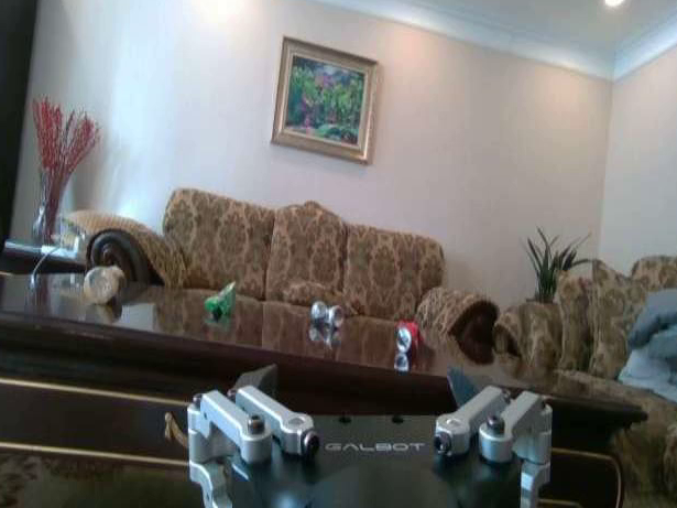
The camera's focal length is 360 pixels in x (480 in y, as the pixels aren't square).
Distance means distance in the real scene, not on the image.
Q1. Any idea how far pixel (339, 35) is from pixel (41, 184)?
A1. approximately 2.38 meters

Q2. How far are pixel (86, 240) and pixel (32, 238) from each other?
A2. approximately 0.82 meters

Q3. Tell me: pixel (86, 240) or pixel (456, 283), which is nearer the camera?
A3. pixel (86, 240)

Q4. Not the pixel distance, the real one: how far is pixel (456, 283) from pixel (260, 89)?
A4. approximately 2.05 meters

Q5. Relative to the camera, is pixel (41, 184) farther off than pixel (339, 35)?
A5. no

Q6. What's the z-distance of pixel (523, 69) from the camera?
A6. approximately 3.19 meters

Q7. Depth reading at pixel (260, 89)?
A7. approximately 2.94 meters

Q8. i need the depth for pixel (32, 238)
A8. approximately 2.52 meters

